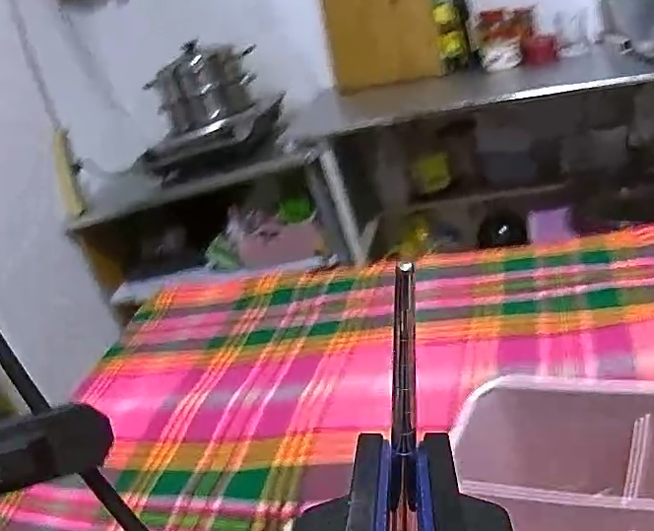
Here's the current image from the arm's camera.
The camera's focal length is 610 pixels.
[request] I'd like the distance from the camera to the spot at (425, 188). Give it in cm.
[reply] 163
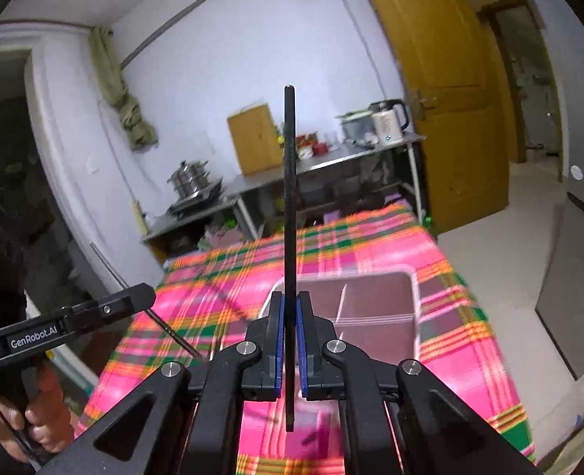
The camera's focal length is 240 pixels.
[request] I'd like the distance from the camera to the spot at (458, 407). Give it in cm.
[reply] 4
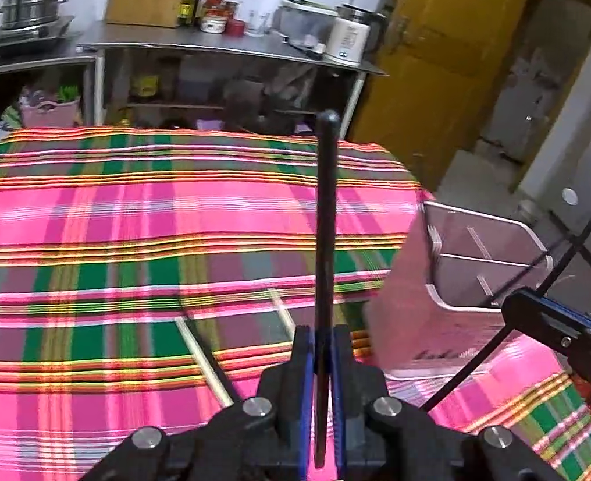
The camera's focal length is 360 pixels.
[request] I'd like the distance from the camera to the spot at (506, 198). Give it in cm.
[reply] 259
